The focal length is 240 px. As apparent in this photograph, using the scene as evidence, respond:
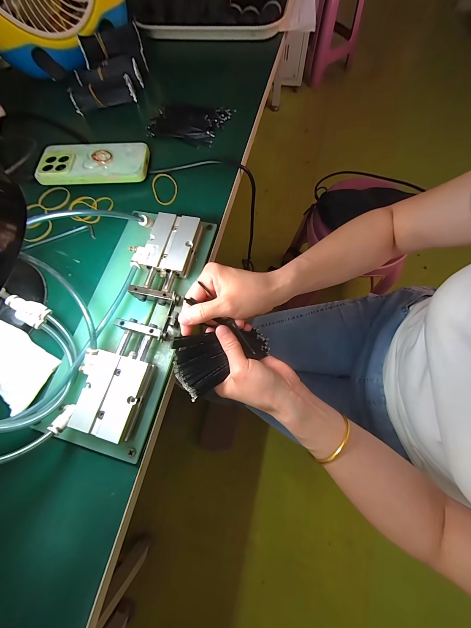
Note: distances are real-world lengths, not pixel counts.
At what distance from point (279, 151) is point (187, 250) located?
1276 mm

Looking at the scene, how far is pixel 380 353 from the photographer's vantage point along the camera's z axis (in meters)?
0.38

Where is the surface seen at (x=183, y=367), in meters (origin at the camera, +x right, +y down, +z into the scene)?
(-0.053, 0.055, 0.242)

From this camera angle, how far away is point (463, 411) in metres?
0.19

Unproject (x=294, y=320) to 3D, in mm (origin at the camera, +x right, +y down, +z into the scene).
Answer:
(122, 13, 484)

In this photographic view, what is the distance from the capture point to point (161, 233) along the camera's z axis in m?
0.28

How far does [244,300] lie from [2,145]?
510mm

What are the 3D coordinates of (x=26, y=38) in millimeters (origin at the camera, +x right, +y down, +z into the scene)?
(-344, -454, 389)

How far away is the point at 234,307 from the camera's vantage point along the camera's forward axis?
0.752 ft

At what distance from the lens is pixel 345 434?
0.24 m

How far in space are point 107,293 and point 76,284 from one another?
5.7 cm

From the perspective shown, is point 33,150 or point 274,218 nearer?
point 33,150

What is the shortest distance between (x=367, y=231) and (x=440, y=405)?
202mm

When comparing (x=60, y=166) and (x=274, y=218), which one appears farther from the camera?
(x=274, y=218)

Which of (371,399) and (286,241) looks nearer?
(371,399)

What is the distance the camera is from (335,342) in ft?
1.50

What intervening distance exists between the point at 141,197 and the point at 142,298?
0.18 metres

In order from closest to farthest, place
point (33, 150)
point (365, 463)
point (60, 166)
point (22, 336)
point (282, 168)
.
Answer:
1. point (365, 463)
2. point (22, 336)
3. point (60, 166)
4. point (33, 150)
5. point (282, 168)

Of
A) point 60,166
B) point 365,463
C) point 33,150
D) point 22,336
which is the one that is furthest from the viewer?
point 33,150

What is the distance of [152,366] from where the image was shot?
24.3 cm

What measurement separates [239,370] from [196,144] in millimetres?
355

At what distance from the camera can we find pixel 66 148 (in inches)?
13.71

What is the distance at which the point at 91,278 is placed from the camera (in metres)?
0.30
